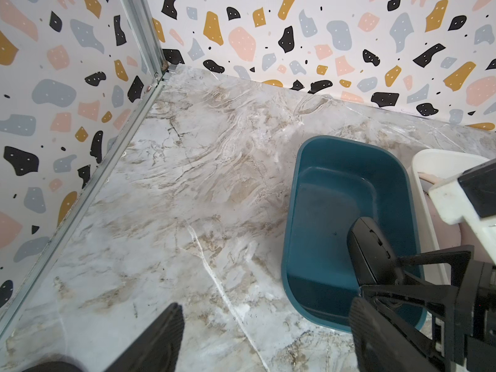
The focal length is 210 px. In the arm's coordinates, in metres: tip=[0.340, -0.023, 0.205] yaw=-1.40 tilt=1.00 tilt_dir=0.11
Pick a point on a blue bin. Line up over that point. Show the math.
Blue bin: at (350, 177)
Spot straight below the gripper: (248, 319)
Error right in the image ~ 0.169 m
Error up in the image ~ 0.200 m
Image right, in the arm's axes = (cos(yaw), sin(yaw)) = (cos(-1.40), sin(-1.40)) = (0.170, -0.985)
Image up, in the arm's axes = (-sin(yaw), cos(yaw)) = (0.985, 0.170)
Move = error right * image right + error up * image up = 0.169 * (0.170, -0.985) + 0.200 * (0.985, 0.170) = (0.226, -0.132) m
Target = tip + move = (0.340, -0.023) + (0.226, -0.132) = (0.566, -0.155) m
Length of the move = sqrt(0.226**2 + (-0.132)**2) = 0.262 m
Already lined up (within 0.02 m)? 0.262 >= 0.02, so no
